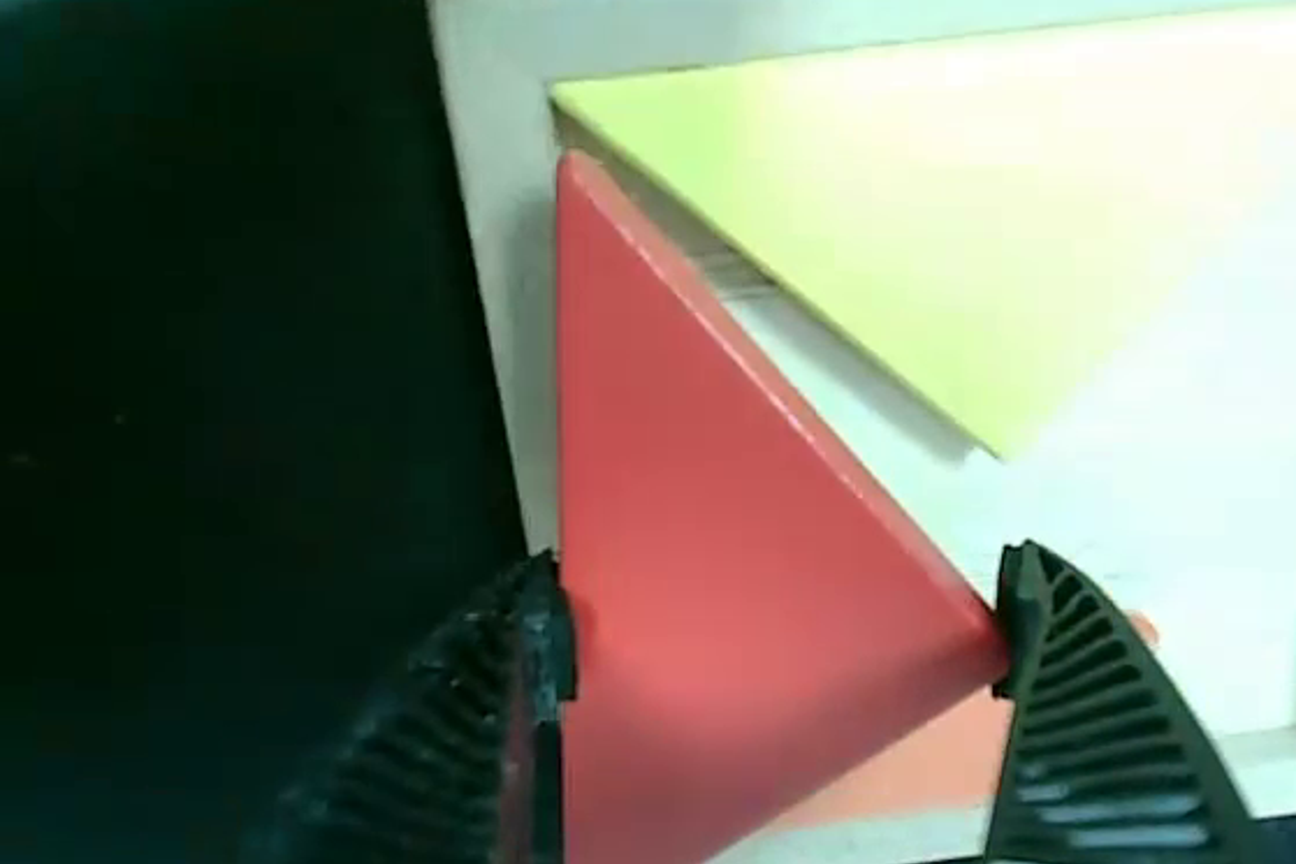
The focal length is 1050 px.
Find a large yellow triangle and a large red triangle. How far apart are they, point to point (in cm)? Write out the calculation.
Large yellow triangle: at (1000, 232), depth ~ 12.4 cm
Large red triangle: at (717, 601), depth ~ 12.4 cm
Difference in the image plane ~ 5.5 cm
Depth difference = 12.4 - 12.4 = 0.0 cm
Straight-line distance = sqrt(difference in the image plane**2 + depth difference**2) = sqrt(5.5**2 + 0.0**2) = 5.5 cm
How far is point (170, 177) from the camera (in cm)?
11.7
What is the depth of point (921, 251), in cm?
12.4
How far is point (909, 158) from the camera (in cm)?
12.0
